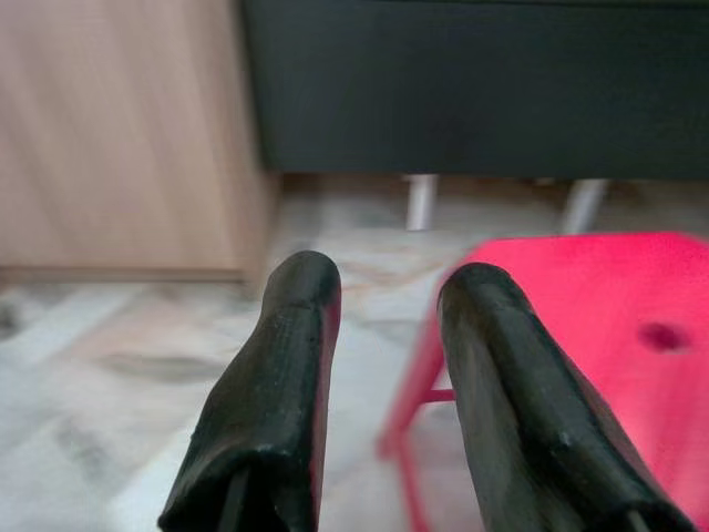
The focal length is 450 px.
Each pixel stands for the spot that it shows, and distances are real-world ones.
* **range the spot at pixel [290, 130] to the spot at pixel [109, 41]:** 34.9 cm.
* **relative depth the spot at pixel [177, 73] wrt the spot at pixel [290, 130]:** -24.0 cm.
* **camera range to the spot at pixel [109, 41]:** 62.6 cm.
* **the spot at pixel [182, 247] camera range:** 87.5 cm.
